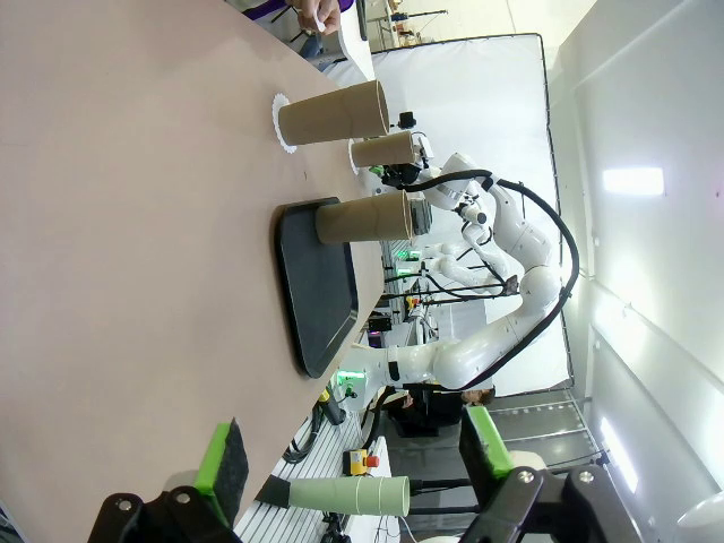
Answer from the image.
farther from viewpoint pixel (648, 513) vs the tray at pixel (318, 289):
pixel (648, 513)
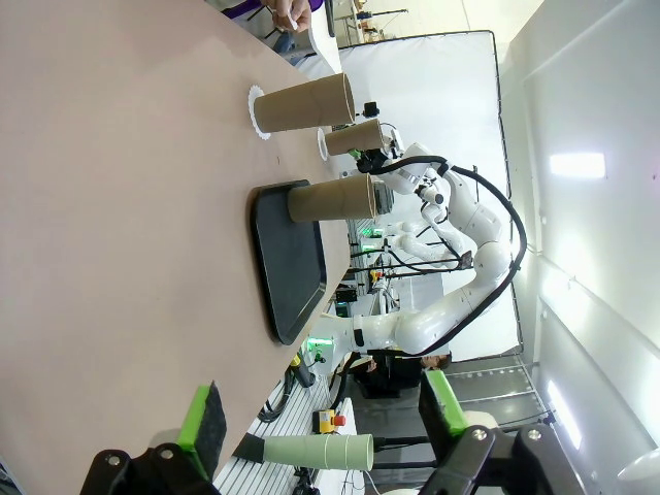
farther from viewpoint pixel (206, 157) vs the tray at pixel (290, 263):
the tray at pixel (290, 263)
